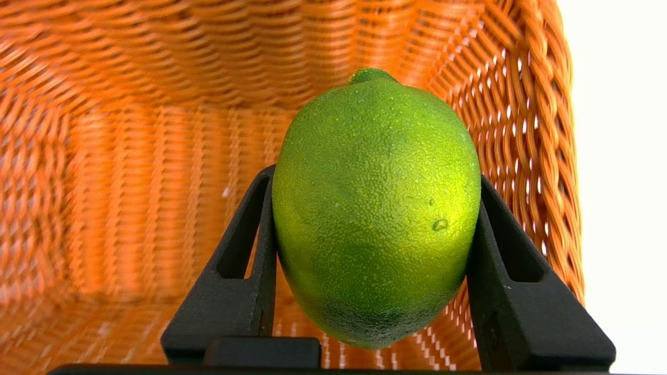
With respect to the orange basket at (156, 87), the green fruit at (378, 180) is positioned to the right in the frame.
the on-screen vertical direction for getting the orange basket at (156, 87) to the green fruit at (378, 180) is down
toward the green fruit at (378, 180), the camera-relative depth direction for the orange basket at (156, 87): closer
